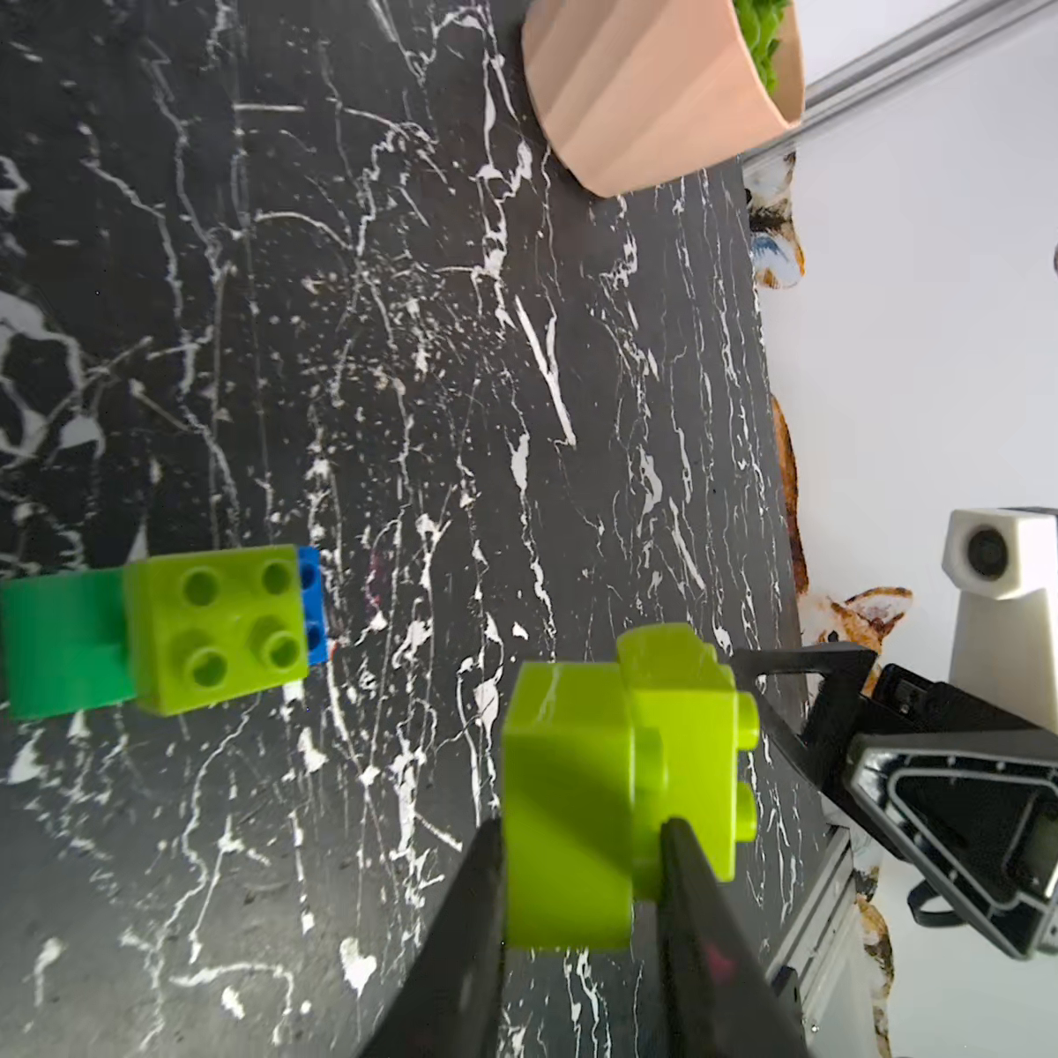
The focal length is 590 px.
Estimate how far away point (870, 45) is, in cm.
59.7
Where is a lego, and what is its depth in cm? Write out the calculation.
Location: (212, 604)
Edges: (207, 552), (223, 700)
Span in pixels = sqrt((223 - 207)**2 + (700 - 552)**2) = 149 px
True span ~ 3.1 cm
Distance = focal length * true span / span in pixels = 590 * 3.1 / 149 = 12.3 cm
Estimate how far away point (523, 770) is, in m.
0.09
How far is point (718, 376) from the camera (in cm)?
50.0
